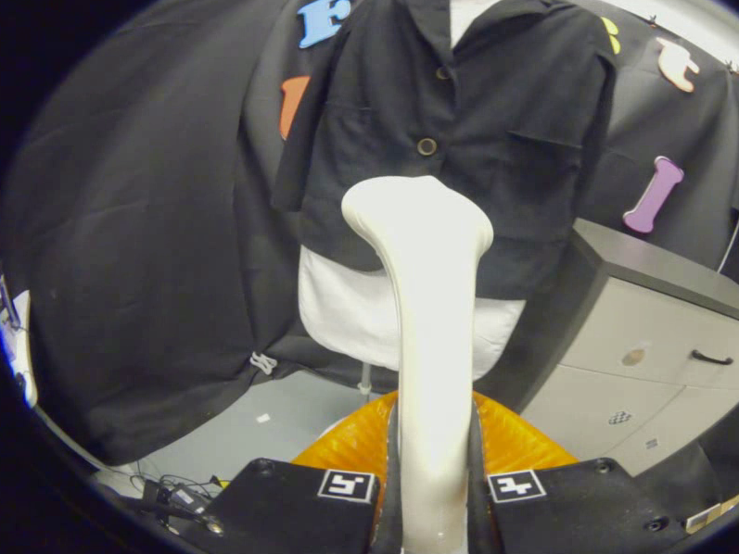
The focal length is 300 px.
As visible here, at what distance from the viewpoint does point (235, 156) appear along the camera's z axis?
0.93 m

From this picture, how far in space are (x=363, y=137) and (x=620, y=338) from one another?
0.46 meters

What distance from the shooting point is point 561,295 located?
0.34 metres

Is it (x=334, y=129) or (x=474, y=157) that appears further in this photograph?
(x=334, y=129)

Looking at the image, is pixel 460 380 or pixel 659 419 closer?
pixel 460 380

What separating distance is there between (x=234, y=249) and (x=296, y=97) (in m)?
0.69

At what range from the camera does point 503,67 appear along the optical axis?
0.875 feet

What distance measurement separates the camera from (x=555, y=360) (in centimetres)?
33.1

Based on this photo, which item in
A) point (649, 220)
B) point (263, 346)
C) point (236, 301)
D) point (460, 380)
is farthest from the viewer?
point (263, 346)

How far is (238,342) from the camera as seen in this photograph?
131.7cm

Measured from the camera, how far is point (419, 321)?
0.13 meters

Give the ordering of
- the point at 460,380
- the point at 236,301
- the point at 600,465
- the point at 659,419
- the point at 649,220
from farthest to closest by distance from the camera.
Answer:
1. the point at 236,301
2. the point at 649,220
3. the point at 659,419
4. the point at 460,380
5. the point at 600,465

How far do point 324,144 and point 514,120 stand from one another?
26.0 centimetres

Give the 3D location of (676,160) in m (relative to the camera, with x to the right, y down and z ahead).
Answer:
(0.928, -0.445, 0.475)

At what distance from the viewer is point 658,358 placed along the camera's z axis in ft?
0.83

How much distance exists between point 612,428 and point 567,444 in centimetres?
9.7

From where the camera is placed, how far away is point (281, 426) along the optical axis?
114.3 cm

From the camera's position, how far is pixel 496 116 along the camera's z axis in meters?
0.30

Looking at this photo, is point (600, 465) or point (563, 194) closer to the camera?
point (600, 465)

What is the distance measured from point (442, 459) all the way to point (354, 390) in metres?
1.46

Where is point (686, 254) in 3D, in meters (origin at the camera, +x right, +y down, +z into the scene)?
(1.048, -0.092, 0.566)

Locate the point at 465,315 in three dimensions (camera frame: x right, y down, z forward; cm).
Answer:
(4.5, 2.1, 13.4)

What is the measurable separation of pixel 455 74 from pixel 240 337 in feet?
4.64
